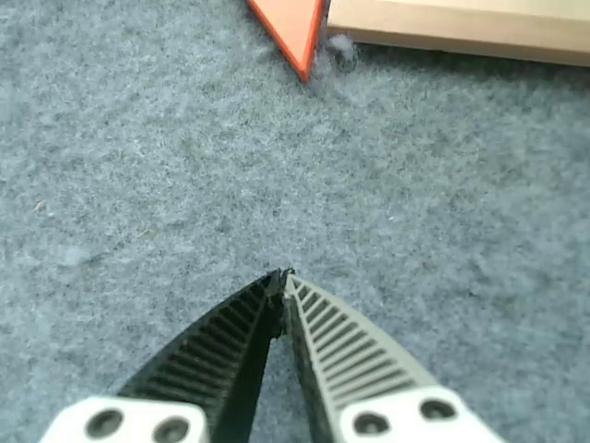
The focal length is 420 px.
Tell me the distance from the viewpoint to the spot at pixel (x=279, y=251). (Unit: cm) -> 13.5 cm
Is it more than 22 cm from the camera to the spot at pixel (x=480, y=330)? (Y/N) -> N
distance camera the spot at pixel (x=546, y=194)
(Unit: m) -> 0.125 m
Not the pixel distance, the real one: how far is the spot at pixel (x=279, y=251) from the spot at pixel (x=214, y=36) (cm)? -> 7.8 cm
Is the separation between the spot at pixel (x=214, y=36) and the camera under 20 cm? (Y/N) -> Y
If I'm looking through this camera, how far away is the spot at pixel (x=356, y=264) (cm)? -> 13.0 cm
